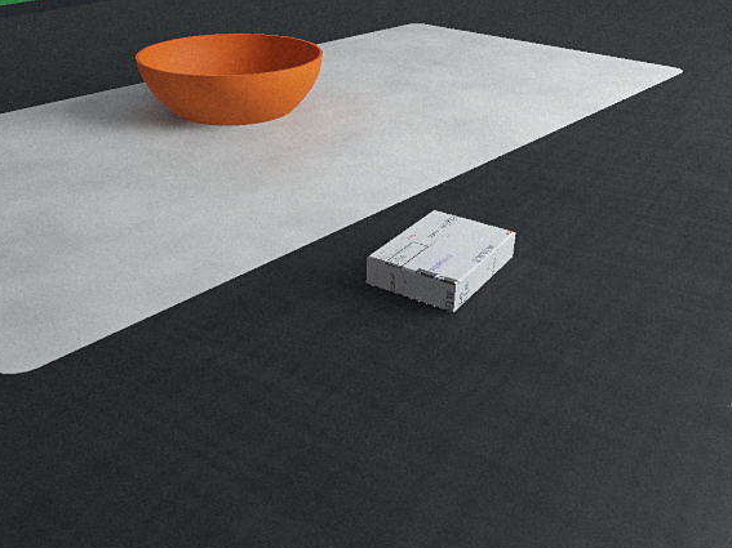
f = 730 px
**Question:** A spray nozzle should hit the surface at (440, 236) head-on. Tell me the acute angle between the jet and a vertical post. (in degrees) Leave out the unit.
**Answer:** 0

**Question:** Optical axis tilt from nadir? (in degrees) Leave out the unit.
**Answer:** 61

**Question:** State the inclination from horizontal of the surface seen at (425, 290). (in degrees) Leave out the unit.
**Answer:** 90

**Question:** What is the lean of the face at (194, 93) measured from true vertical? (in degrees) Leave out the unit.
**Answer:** 20

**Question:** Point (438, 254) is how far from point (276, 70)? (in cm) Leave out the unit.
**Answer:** 31

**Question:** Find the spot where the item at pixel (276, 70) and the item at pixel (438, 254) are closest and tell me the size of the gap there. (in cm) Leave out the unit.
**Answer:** 17

